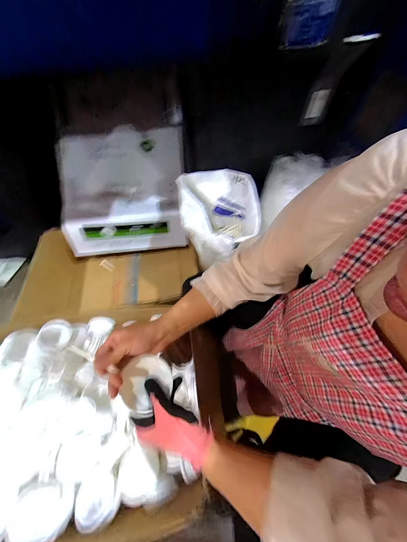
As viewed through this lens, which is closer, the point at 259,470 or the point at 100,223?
the point at 259,470

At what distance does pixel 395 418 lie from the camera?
19.2cm

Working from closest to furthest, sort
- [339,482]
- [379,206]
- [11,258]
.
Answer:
[379,206], [339,482], [11,258]

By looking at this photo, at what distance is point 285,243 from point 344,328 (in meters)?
0.131

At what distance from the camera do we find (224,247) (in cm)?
61.6

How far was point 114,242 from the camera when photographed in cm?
96.0

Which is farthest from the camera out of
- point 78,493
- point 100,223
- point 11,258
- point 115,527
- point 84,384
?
point 11,258

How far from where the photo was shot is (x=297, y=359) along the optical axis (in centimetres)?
34.2

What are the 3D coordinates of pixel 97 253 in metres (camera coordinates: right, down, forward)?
(-0.554, -0.091, 0.976)

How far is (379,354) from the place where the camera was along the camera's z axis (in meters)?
0.186

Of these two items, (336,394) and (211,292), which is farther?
(211,292)

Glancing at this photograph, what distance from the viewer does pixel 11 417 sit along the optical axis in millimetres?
516

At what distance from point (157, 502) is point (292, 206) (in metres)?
0.657

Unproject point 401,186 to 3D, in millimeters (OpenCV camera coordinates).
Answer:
(176, -75, 165)

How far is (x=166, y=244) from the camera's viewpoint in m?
1.025

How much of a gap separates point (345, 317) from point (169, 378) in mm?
296

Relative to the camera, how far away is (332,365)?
0.773 feet

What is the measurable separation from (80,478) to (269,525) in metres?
0.464

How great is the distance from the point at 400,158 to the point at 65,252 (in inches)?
50.93

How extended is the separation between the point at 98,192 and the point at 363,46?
1.083m

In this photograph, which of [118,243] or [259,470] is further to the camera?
[118,243]

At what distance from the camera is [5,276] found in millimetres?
994

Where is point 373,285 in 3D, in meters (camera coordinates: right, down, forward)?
(0.172, 0.015, 0.188)
